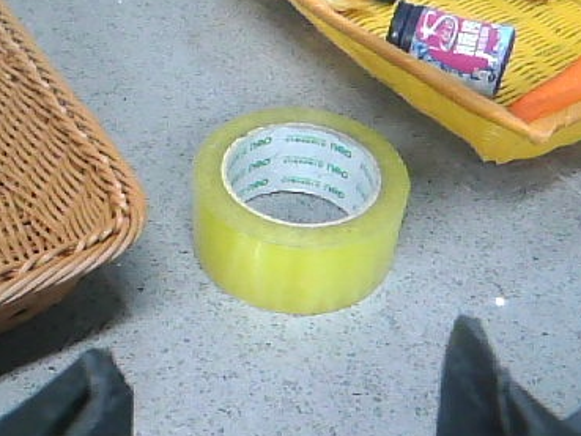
* **farther object (the surface at (96, 302) | the surface at (166, 95)):** The surface at (166, 95)
* **spatial distance the surface at (186, 315) to the surface at (96, 302):** 44 mm
* **depth to the surface at (344, 106):** 518 mm
* **the surface at (85, 318) z-depth:** 372 mm
